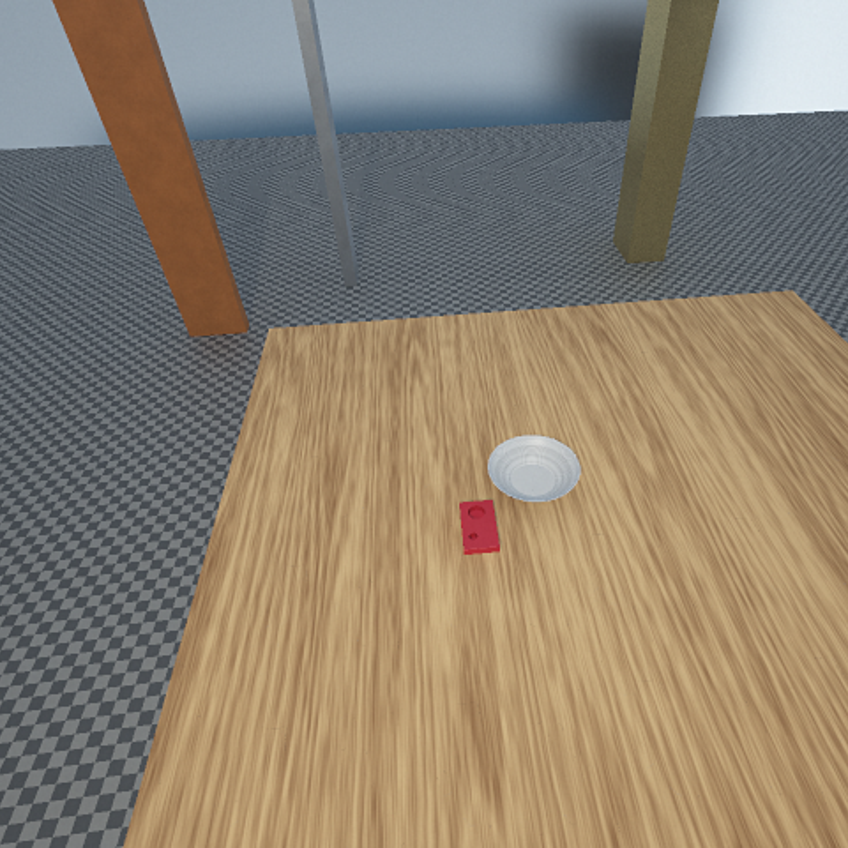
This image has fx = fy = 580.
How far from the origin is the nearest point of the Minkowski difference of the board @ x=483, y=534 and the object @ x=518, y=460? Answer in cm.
About 1.7 centimeters.

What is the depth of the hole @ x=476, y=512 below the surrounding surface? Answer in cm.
About 0.8 centimeters.

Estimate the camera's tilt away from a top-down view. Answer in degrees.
About 48 degrees.

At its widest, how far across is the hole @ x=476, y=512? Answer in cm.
About 2.0 centimeters.

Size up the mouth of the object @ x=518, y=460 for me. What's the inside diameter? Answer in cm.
About 11.2 centimeters.

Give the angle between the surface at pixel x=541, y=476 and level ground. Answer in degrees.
About 2 degrees.

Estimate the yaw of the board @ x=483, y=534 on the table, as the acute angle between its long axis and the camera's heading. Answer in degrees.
About 2 degrees.

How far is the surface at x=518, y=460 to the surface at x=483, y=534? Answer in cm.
About 12.7 centimeters.

